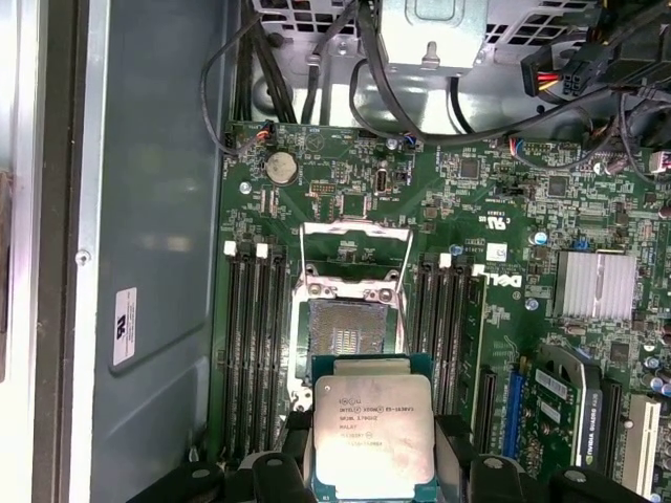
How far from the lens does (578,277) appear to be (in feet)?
0.856

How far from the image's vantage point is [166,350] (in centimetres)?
21.3

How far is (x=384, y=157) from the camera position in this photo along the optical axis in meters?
0.272

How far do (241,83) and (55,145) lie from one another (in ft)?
0.593

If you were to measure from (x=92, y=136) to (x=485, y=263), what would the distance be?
0.759 ft

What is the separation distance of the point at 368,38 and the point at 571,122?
0.161 metres

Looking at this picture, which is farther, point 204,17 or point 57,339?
point 204,17

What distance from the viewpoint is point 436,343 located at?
274mm

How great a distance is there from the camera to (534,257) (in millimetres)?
272

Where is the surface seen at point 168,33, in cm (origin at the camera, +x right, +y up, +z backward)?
(-7.7, 10.3, -18.9)

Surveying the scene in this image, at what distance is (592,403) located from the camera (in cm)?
20.6

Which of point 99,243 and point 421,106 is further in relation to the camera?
point 421,106

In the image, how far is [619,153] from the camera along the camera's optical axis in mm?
263

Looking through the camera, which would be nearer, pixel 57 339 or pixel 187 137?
pixel 57 339

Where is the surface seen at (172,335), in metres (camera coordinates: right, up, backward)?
(-0.087, -0.042, -0.219)

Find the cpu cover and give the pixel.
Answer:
(358, 227)

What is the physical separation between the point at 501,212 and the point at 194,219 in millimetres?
194

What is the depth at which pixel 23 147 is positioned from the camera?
0.294 meters
